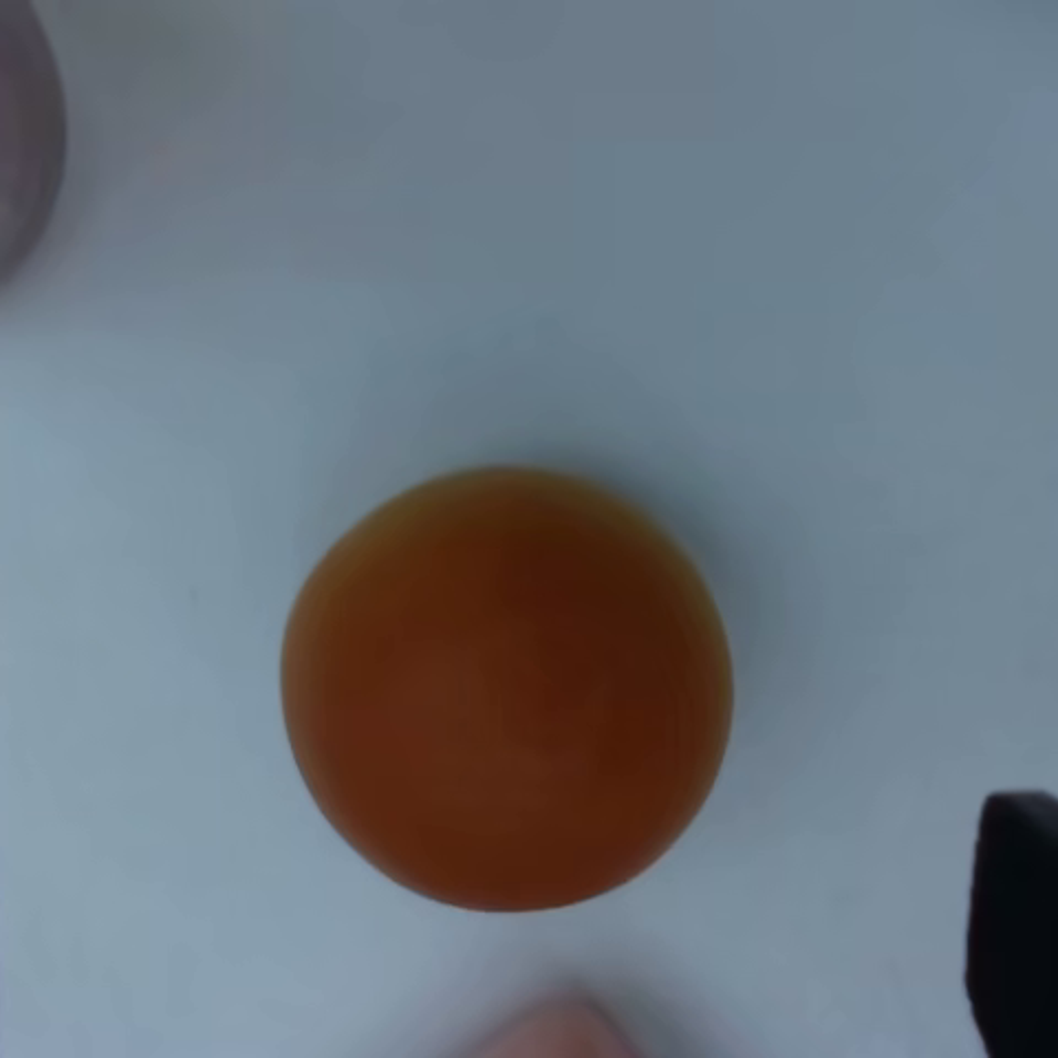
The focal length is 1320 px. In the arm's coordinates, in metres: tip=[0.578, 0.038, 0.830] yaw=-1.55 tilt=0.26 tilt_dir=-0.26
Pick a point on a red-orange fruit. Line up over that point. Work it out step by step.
Red-orange fruit: pixel (508, 662)
Going straight down, the gripper lands at: (422, 676)
Gap right in the picture ~ 0.013 m
Gap up in the picture ~ 0.002 m
Picture right, in the arm's axes = (cos(yaw), sin(yaw)) = (cos(-1.55), sin(-1.55)) = (0.021, -1.000)
Picture up, in the arm's axes = (-sin(yaw), cos(yaw)) = (1.000, 0.021)
Move = gap right * picture right + gap up * picture up = 0.013 * (0.021, -1.000) + 0.002 * (1.000, 0.021) = (0.002, -0.013) m
Goal = tip + move = (0.578, 0.038) + (0.002, -0.013) = (0.580, 0.025) m
Length of the move = sqrt(0.002**2 + (-0.013)**2) = 0.013 m
Lined up before moving (within 0.02 m)? 0.013 < 0.02, so yes
